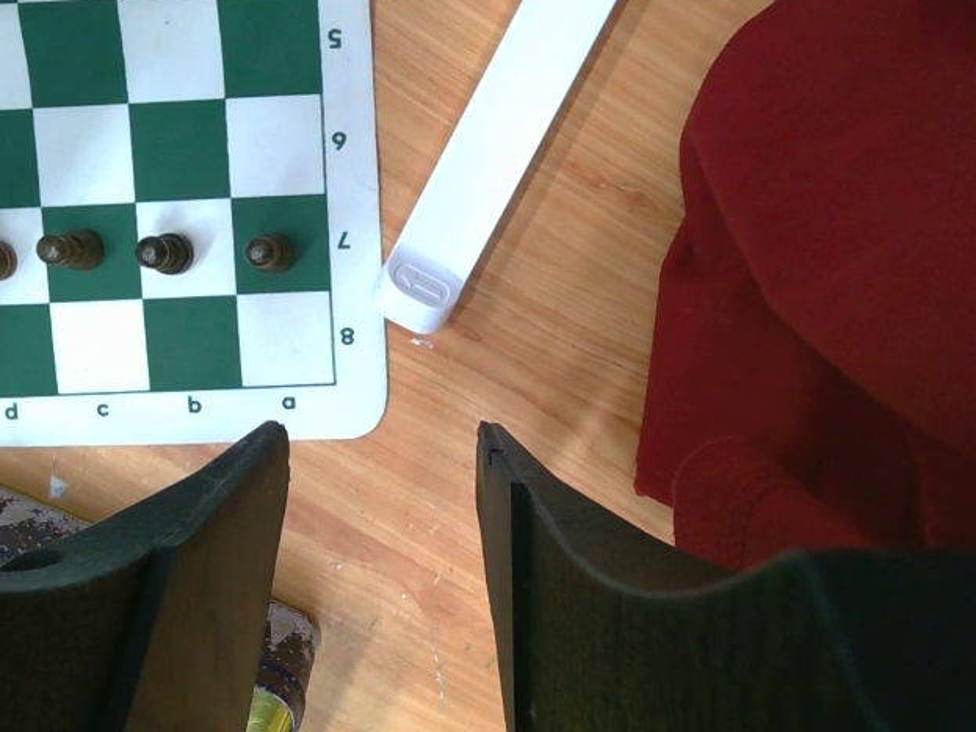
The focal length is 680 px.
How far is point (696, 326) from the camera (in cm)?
23.9
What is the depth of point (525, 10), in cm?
23.1
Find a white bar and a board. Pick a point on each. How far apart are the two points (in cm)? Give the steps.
White bar: at (420, 254), depth ≈ 24.1 cm
Board: at (129, 108), depth ≈ 25.3 cm
Gap in the image plane ≈ 12.4 cm
Depth gap = 25.3 - 24.1 = 1.2 cm
Straight-line distance = √(gap in the image plane² + depth gap²) = √(12.4² + 1.2²) = 12.5 cm
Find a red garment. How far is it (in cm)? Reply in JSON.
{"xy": [863, 213], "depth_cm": 17.1}
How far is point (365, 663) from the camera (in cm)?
28.1
